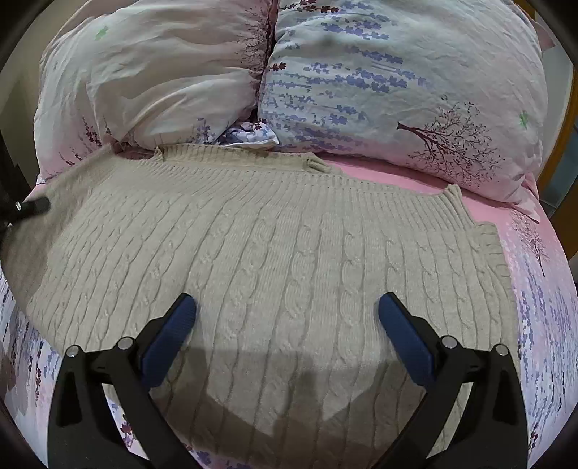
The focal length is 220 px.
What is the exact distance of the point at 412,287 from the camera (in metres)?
0.11

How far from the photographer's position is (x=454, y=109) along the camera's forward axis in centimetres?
14.0

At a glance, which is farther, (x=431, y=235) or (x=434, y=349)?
(x=431, y=235)

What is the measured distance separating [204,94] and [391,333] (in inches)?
10.22

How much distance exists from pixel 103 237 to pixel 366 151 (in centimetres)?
25.0

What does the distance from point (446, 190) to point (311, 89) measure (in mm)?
160

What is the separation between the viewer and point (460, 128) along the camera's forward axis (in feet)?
0.49

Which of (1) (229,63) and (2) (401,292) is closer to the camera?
(2) (401,292)

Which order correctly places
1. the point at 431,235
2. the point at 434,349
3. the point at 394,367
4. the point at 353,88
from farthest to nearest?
the point at 353,88
the point at 431,235
the point at 394,367
the point at 434,349

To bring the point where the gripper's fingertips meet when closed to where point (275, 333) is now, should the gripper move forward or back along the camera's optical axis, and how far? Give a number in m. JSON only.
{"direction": "back", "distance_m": 0.033}

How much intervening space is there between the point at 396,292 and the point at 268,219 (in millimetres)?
90

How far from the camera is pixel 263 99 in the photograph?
0.708 ft

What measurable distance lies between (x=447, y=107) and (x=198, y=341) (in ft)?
0.86

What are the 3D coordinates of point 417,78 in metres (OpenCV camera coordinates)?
(0.117, -0.142, 0.136)

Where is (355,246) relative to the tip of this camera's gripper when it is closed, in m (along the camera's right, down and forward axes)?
(0.039, -0.030, 0.000)

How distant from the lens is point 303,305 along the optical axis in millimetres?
105

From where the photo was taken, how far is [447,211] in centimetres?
15.5

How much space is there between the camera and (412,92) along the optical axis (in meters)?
0.15

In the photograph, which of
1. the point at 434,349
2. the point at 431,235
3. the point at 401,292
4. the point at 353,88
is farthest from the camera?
the point at 353,88

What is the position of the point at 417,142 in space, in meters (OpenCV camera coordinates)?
(0.127, -0.092, 0.178)

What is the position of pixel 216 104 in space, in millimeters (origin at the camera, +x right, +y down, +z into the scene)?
(-77, -143, 201)

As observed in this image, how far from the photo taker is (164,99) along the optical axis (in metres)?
0.18

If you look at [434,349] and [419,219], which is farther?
[419,219]

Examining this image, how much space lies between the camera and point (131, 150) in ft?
0.81

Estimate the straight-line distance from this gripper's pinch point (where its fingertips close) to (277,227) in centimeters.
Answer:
4.4

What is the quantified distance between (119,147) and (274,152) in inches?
9.68

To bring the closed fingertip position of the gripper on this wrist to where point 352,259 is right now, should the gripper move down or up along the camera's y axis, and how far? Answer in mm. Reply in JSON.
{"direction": "up", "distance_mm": 23}
